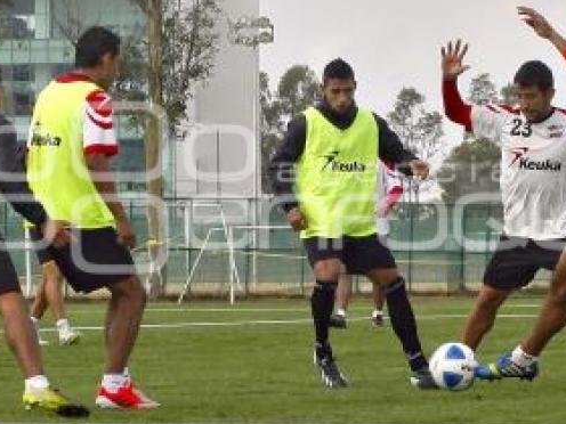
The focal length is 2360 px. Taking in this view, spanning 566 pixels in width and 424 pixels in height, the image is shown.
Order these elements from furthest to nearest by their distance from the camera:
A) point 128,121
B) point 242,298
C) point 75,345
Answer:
point 128,121 → point 242,298 → point 75,345

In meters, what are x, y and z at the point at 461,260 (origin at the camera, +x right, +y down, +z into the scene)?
(3.39, 0.92, 44.83)

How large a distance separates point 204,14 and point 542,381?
42.3 metres

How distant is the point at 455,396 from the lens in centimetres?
1407

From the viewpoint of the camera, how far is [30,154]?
13551mm

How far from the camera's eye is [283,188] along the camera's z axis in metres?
15.6

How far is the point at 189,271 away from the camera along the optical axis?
44.4 metres

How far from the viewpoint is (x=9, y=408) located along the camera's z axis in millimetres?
13326

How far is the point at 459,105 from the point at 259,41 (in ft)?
131

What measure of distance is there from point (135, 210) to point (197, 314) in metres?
21.9

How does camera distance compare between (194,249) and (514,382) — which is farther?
(194,249)

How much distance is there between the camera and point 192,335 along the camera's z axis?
74.9 feet

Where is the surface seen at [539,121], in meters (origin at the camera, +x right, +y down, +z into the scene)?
(1.62, -0.57, 14.94)

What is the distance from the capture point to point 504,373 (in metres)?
14.8

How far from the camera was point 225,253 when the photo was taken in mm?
43961

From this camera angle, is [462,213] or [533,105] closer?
[533,105]

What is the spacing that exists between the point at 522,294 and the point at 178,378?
24.8 metres

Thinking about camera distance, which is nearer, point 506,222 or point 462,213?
point 506,222

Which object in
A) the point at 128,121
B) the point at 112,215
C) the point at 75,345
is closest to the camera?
the point at 112,215

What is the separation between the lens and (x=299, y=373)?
54.3 feet

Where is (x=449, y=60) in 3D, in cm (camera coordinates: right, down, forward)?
(103, -93, 1458)

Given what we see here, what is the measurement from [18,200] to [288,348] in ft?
26.1

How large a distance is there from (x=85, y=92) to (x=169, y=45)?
135 ft
